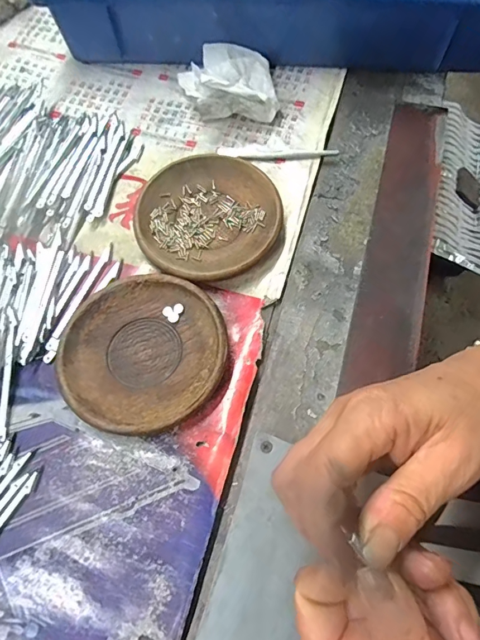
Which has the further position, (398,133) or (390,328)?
(398,133)

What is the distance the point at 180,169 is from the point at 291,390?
203 millimetres

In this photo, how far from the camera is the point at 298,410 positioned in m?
0.29

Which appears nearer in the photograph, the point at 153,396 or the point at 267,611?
the point at 267,611

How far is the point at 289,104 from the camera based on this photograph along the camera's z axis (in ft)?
1.29

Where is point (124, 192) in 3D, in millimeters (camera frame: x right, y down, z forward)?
(-99, -108, 364)

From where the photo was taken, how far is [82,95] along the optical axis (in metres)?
0.41

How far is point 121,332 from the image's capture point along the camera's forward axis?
312 millimetres

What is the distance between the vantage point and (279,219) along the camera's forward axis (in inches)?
13.02

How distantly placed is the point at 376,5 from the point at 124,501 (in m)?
0.42

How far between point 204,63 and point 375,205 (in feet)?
0.69

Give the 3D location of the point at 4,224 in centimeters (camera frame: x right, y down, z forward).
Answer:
(-18.9, -7.7, 34.3)

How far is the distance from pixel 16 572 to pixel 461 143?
45.92 inches

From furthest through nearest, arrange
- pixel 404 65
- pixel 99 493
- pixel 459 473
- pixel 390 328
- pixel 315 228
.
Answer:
pixel 404 65
pixel 315 228
pixel 390 328
pixel 99 493
pixel 459 473

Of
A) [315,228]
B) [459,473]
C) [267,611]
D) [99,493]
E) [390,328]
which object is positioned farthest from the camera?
[315,228]

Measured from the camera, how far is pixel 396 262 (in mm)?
335

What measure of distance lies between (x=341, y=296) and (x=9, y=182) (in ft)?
0.93

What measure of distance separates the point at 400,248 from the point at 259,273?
11.4cm

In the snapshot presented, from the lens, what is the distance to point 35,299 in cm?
31.8

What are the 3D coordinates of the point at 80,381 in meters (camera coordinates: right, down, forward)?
(-0.110, 0.042, 0.293)

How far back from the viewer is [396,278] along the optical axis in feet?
1.08

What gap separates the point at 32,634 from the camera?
0.25m
